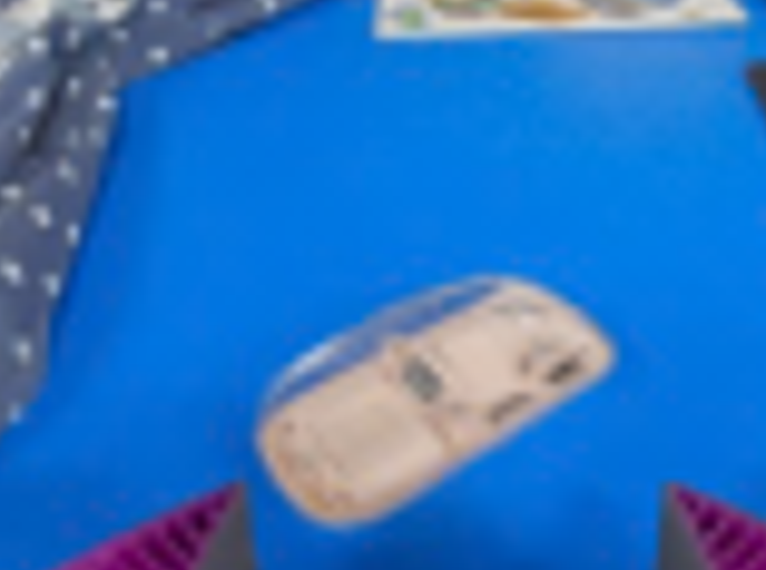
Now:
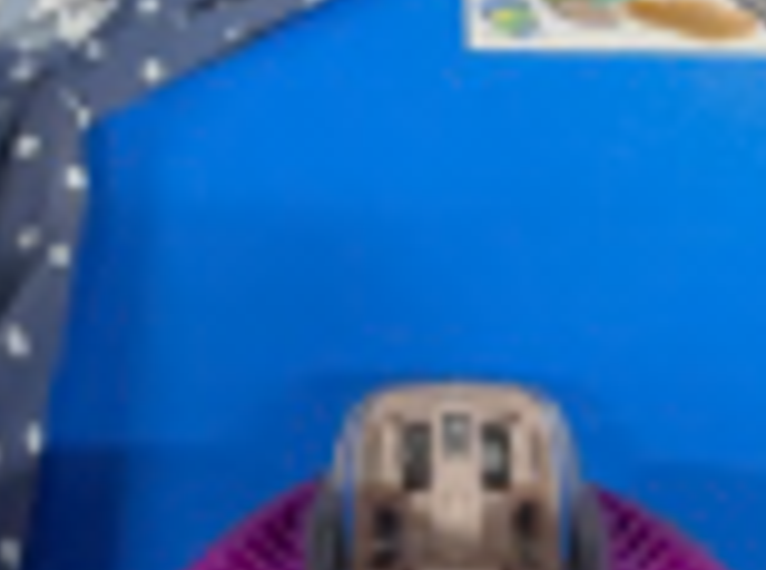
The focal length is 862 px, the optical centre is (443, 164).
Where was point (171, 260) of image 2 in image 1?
[170, 154]
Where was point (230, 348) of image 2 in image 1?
[207, 193]
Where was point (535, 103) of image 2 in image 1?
[421, 63]
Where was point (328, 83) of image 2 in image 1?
[280, 61]
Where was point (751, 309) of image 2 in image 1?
[560, 160]
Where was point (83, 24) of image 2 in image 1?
[114, 11]
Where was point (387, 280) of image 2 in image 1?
[313, 155]
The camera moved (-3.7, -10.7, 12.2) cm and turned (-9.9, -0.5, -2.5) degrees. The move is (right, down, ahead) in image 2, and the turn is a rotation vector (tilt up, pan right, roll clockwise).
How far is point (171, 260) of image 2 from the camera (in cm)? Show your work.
Same point in image 1: (170, 154)
Lens distortion: too large to triangulate
Depth: about 26.2 cm
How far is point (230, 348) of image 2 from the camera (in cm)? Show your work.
Same point in image 1: (207, 193)
Lens distortion: too large to triangulate
Depth: about 23.9 cm
